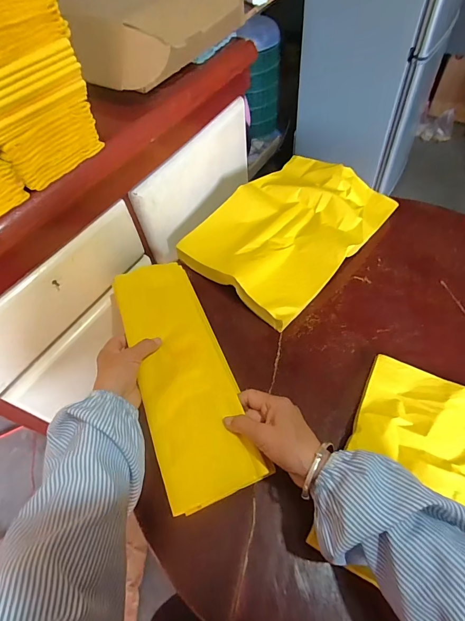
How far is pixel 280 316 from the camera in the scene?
20.77 inches

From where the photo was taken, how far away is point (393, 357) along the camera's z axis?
523mm

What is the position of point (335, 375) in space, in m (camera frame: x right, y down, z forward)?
(0.152, 0.095, 0.509)

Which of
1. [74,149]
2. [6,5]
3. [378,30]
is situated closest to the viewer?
[6,5]

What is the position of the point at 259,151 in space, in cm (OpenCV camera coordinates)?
(11.2, -65.4, 142.0)

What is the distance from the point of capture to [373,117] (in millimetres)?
1141

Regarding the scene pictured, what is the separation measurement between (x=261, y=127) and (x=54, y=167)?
1.21 metres

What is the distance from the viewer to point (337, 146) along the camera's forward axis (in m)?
1.29

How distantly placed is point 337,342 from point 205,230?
0.32m

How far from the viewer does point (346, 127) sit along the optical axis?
1.22 meters

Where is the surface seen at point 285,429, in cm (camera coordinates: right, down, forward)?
(5.6, 12.7, 37.0)

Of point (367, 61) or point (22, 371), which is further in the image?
point (367, 61)

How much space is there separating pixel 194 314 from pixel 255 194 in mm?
319

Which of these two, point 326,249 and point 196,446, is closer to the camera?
point 196,446

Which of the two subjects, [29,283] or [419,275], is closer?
[29,283]

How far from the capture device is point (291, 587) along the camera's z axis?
375mm

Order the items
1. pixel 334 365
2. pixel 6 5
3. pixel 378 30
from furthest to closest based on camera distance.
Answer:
1. pixel 378 30
2. pixel 334 365
3. pixel 6 5

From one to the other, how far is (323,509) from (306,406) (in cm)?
17.1

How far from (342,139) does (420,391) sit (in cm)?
108.5

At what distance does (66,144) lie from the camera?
433 mm

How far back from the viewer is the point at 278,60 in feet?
4.24

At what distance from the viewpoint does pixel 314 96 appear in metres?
1.21

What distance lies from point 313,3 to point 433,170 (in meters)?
0.83
